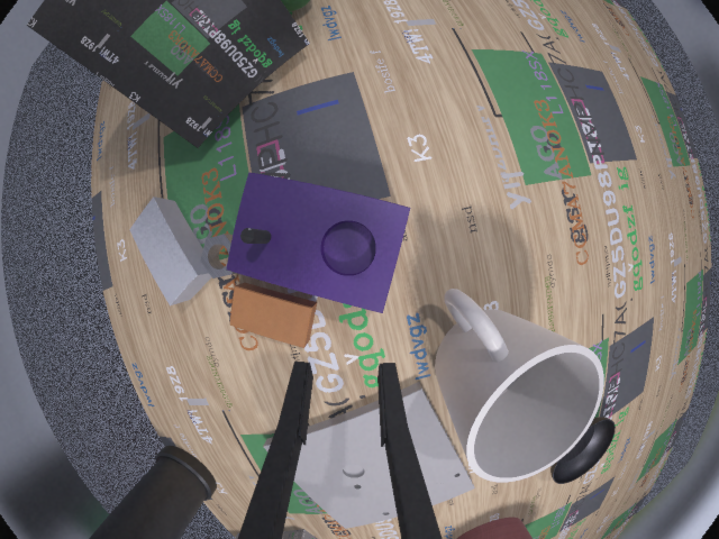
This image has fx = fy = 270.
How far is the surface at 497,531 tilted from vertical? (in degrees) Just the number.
5
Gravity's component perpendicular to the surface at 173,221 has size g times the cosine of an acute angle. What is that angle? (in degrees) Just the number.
89
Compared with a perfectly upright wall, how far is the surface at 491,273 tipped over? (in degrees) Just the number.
90
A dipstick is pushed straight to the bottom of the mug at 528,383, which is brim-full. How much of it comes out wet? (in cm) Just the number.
9.1
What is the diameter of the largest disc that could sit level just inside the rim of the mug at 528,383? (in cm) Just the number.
8.7
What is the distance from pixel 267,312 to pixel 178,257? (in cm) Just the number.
8.6
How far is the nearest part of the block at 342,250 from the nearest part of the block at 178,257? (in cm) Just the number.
3.8
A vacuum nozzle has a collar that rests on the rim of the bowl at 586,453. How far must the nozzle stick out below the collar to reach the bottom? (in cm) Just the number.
2.4
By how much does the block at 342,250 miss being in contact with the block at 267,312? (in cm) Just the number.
1.6
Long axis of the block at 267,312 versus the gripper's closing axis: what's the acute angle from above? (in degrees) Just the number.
13
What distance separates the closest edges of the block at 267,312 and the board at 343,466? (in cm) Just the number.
7.5
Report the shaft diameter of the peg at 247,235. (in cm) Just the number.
0.8
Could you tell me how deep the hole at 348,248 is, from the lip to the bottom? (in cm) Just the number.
1.0
